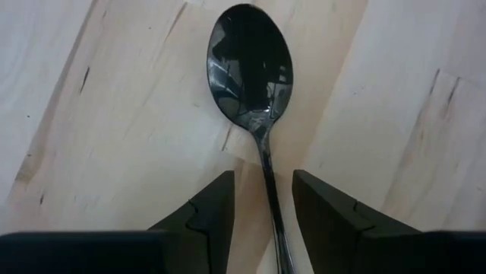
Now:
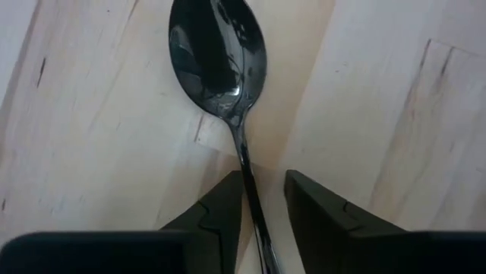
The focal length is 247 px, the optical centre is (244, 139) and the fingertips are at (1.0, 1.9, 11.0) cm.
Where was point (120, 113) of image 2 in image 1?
[154, 121]
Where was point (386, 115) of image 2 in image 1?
[398, 134]
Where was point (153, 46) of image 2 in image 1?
[189, 62]
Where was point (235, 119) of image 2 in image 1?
[261, 133]
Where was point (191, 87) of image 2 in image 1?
[225, 102]
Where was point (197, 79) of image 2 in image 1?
[232, 95]
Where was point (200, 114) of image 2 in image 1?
[228, 126]
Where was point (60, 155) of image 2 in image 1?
[95, 157]
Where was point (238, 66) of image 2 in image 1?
[270, 88]
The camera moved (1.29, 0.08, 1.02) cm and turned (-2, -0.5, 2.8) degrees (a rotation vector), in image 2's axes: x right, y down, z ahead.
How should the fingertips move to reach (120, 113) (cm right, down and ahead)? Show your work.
Same point in image 1: (154, 121)
Lens distortion: small
Without the rotation = (154, 121) rotated by (2, 0.5, -2.8) degrees = (155, 117)
Disparity in x = 155 - 120 = 35 px
Pixels from centre = 155 - 244 = -89 px
Depth = (focal length * move right - pixels from centre * move ahead) / disparity = (247 * 1.29 - (-89) * 1.02) / 35 = (318.63 - (-90.78)) / 35 = 409.41 / 35 = 11.7 cm
Right of the camera = (x - centre x) * depth / focal length = (120 - 244) * 11.7 / 247 = -5.9 cm
Down from the camera = (y - centre y) * depth / focal length = (113 - 139) * 11.7 / 247 = -1.2 cm
Offset = (right, down, depth) - fingertips = (-5.9, -1.2, 11.7) - (1.0, 1.9, 11.0) = (-6.9, -3.1, 0.7) cm
Would closing now pinch that exact spot? no
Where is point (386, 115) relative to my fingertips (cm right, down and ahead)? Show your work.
Same point in image 1: (398, 134)
Lens distortion: small
Without the rotation = (398, 134) rotated by (2, 0.5, -2.8) degrees = (401, 118)
Disparity in x = 401 - 386 = 15 px
Pixels from centre = 401 - 244 = 157 px
Depth = (focal length * move right - pixels from centre * move ahead) / disparity = (247 * 1.29 - 157 * 1.02) / 15 = (318.63 - 160.14) / 15 = 158.49 / 15 = 10.6 cm
Right of the camera = (x - centre x) * depth / focal length = (386 - 244) * 10.6 / 247 = 6.1 cm
Down from the camera = (y - centre y) * depth / focal length = (115 - 139) * 10.6 / 247 = -1.0 cm
Offset = (right, down, depth) - fingertips = (6.1, -1.0, 10.6) - (1.0, 1.9, 11.0) = (5.1, -2.9, -0.4) cm
Would closing now pinch that exact spot? no
